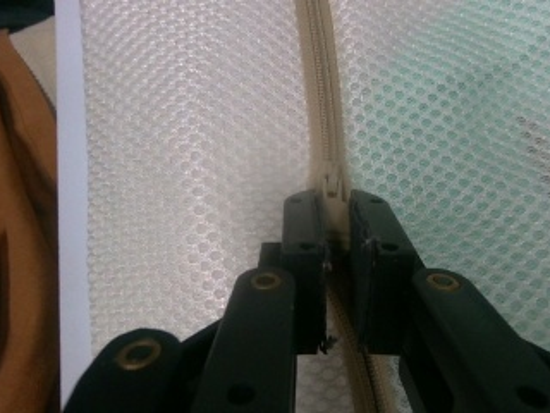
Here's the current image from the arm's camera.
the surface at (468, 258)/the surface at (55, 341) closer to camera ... the surface at (468, 258)
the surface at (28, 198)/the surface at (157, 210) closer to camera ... the surface at (157, 210)
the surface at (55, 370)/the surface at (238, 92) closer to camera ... the surface at (238, 92)
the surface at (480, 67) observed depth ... 12.6 centimetres
